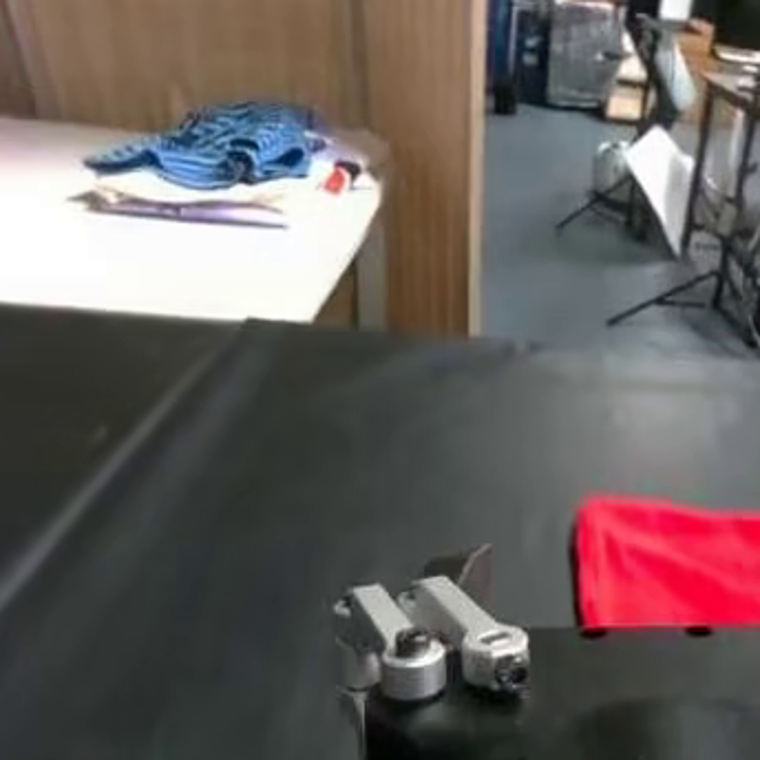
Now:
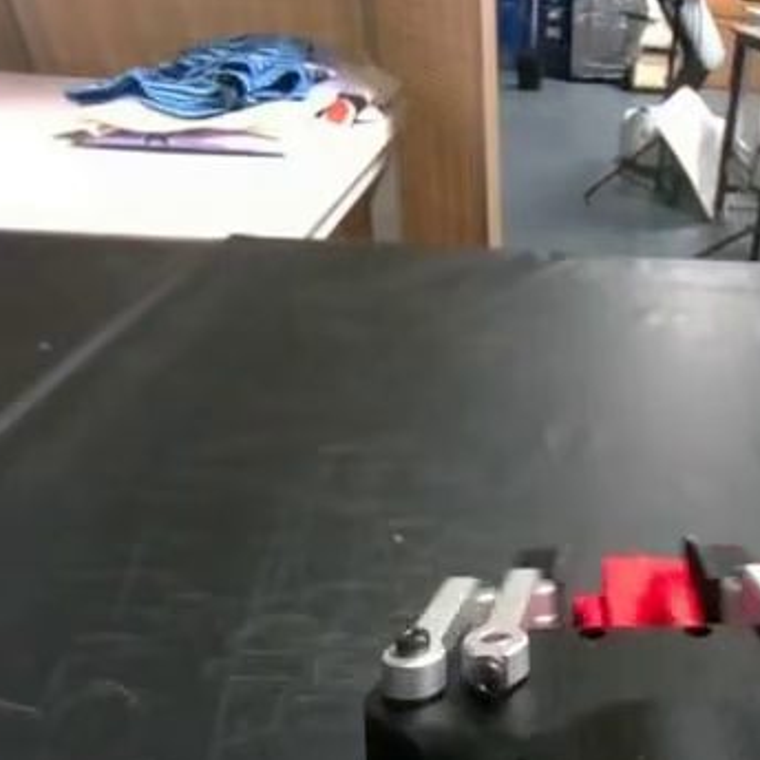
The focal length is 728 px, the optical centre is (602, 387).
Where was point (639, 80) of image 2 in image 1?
[613, 112]
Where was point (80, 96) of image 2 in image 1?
[99, 165]
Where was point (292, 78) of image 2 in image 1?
[296, 154]
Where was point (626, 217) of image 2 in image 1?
[596, 251]
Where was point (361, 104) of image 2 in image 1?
[355, 171]
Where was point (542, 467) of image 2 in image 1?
[522, 558]
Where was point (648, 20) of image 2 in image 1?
[623, 58]
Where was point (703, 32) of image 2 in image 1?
[676, 76]
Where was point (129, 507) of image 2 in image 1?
[189, 590]
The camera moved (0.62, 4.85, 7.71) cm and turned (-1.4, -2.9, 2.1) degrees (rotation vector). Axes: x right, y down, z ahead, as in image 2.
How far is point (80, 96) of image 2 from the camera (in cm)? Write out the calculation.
Match in image 1: (99, 165)
Lens distortion: too large to triangulate
Depth ≈ 69.0 cm
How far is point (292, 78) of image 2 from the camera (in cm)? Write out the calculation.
Match in image 1: (296, 154)
Lens distortion: small
With the camera's turn undone = (296, 154) rotated by (1.4, 2.9, -2.1) degrees = (328, 150)
Shift in y = 150 - 78 = 72 px
Pixels from centre = 150 - 387 = -237 px
Depth = (focal length × move down - pixels from centre × move ahead) / shift = (728 × 4.85 - (-237) × 7.71) / 72 = (3530.8 - (-1827.27)) / 72 = 5358.07 / 72 = 74.4 cm
